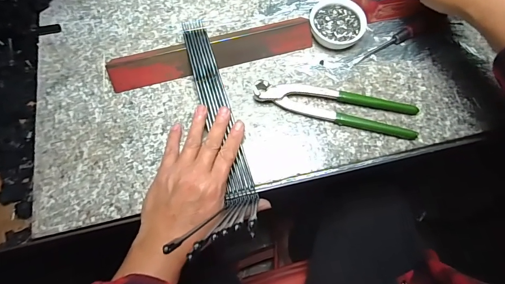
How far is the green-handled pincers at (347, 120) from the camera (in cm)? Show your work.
Opposite edges: (253, 97), (416, 132)
True span ~ 20.2 cm
Apparent span = sqrt((416 - 253)**2 + (132 - 97)**2) = 167 px
Focal length ~ 330 px
Distance = focal length * true span / apparent span = 330 * 20.2 / 167 = 39.9 cm
